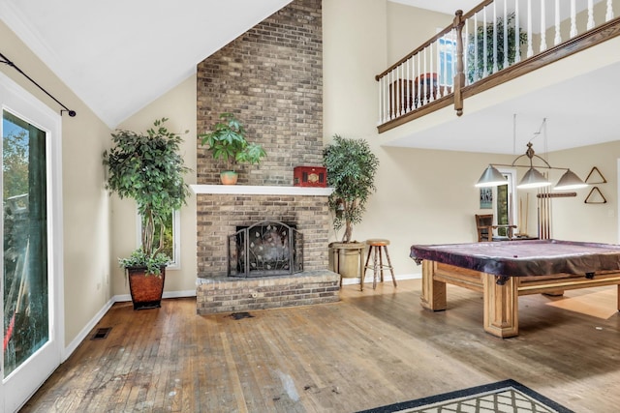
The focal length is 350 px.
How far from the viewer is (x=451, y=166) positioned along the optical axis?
6.64 meters

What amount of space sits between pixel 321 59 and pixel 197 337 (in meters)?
4.33

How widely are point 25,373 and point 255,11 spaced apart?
13.8ft

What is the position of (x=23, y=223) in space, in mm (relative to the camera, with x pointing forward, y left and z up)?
(2375, 1968, -120)

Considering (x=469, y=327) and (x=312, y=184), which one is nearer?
(x=469, y=327)

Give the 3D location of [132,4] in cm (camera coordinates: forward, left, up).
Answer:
(252, 130, 148)

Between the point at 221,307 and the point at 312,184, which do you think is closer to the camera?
the point at 221,307

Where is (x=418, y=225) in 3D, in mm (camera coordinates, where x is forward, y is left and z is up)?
(6395, -1999, -359)

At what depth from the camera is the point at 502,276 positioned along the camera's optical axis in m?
3.14

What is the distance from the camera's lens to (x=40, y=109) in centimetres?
249

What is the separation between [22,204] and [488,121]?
4910mm

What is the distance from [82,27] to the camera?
96.6 inches

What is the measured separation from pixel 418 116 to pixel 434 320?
2.83 meters

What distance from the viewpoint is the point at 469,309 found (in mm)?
4293

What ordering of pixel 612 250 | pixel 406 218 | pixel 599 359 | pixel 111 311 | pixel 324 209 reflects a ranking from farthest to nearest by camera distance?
pixel 406 218 > pixel 324 209 > pixel 111 311 > pixel 612 250 > pixel 599 359

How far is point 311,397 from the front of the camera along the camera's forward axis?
231cm

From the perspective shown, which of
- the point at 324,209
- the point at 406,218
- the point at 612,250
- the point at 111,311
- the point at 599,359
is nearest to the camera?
the point at 599,359

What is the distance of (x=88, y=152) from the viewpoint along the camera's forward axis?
3.63 m

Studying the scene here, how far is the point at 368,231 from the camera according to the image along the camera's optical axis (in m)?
6.04

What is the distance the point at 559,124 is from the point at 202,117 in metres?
4.94

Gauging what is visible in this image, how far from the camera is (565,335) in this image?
3.39 m

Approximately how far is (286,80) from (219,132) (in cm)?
143

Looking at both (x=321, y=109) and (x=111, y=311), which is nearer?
(x=111, y=311)
